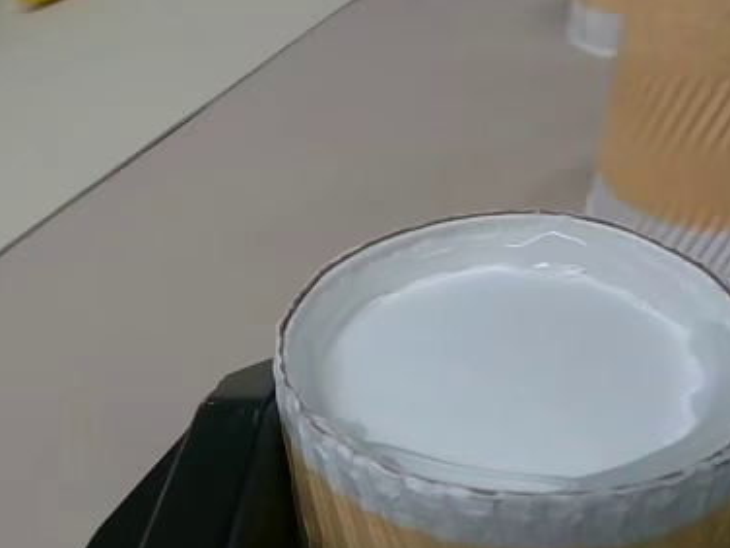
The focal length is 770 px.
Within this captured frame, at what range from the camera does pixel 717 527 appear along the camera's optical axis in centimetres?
6.5

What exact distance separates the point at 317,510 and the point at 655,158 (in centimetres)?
16.7

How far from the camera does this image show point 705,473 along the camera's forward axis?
0.204ft

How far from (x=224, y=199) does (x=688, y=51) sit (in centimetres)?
16.9

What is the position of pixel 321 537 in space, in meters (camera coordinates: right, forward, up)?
(-0.004, 0.074, -0.026)

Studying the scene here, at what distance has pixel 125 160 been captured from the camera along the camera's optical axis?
12.95 inches

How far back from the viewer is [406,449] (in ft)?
0.224

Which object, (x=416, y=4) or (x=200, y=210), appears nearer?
(x=200, y=210)

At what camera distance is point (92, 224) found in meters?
0.295

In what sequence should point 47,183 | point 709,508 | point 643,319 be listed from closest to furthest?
point 709,508 < point 643,319 < point 47,183

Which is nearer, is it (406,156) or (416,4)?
(406,156)

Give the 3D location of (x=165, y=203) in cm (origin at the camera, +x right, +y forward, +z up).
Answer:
(-7.4, 29.7, 2.6)

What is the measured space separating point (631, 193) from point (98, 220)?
0.193 metres

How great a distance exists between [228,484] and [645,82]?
174 mm

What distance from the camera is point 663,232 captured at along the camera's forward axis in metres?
0.212

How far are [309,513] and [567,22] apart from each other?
1.081ft

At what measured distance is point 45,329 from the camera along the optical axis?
0.828 ft

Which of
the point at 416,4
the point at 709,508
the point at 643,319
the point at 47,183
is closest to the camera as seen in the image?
the point at 709,508

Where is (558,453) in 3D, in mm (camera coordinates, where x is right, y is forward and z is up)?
(17, 67, -16)

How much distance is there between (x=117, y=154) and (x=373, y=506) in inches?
11.62

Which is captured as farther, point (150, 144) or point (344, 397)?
point (150, 144)

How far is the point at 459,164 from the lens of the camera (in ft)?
0.925

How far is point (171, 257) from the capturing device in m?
0.269
